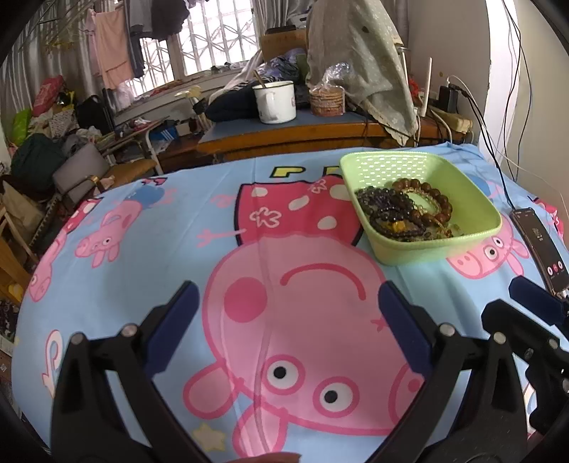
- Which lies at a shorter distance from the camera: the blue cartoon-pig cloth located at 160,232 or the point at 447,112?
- Should be the blue cartoon-pig cloth located at 160,232.
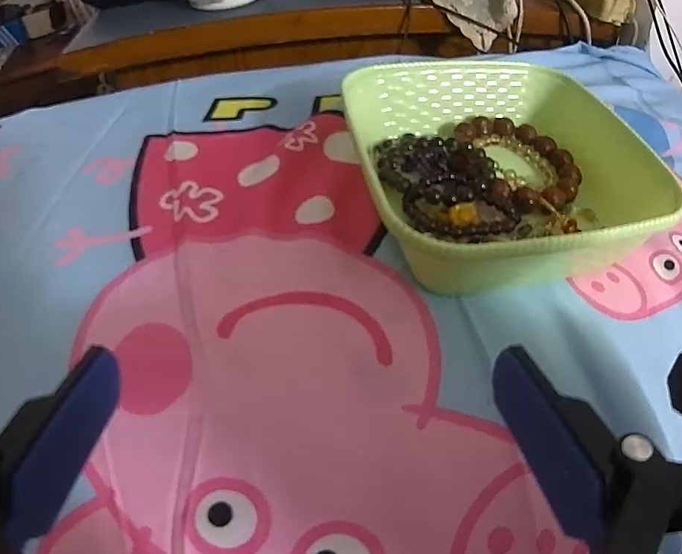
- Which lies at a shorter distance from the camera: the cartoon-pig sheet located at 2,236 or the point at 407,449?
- Should be the point at 407,449.
